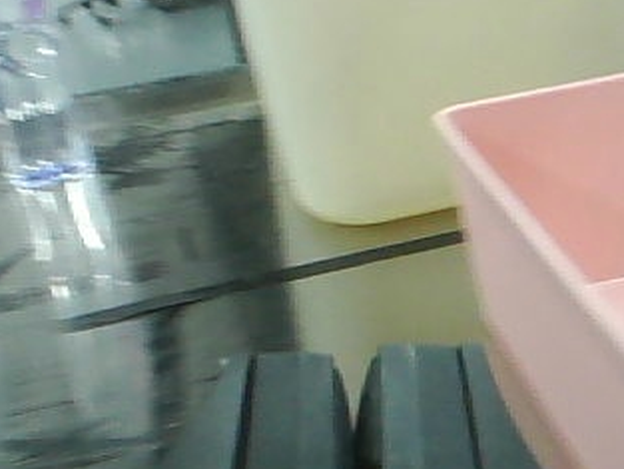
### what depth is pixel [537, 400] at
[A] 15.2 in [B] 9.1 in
A

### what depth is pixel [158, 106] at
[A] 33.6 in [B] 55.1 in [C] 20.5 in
A

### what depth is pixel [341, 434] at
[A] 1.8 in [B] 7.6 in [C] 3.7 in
C

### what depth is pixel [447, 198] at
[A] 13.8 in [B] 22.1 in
B

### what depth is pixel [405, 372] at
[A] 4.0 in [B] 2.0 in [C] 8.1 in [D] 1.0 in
A

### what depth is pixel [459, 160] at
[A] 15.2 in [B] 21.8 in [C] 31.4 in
A

